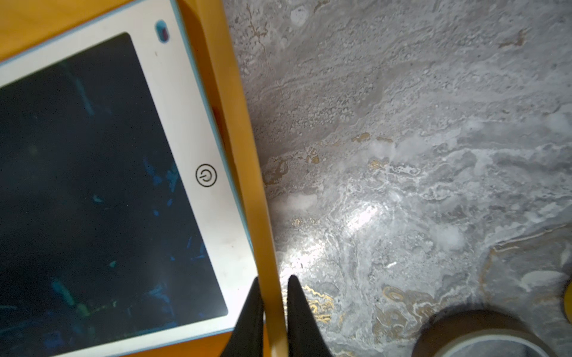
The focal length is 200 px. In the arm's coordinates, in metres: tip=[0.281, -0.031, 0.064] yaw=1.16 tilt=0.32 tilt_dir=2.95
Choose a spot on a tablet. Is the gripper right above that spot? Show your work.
Tablet: at (128, 268)
Where the gripper would land: (279, 289)
Error right in the image ~ -0.107 m
Error up in the image ~ -0.016 m, ignoring height (the point only appears above the landing spot because of the viewpoint)
Image right, in the arm's axes = (cos(yaw), sin(yaw)) = (cos(1.16), sin(1.16)) = (0.399, 0.917)
Image up, in the arm's axes = (-sin(yaw), cos(yaw)) = (-0.917, 0.399)
Move = error right * image right + error up * image up = -0.107 * (0.399, 0.917) + (-0.016) * (-0.917, 0.399) = (-0.028, -0.105) m
New position = tip + move = (0.281, -0.031) + (-0.028, -0.105) = (0.253, -0.136) m
Length of the move = sqrt((-0.028)**2 + (-0.105)**2) = 0.109 m
Lined up (within 0.02 m)? 0.109 >= 0.02, so no
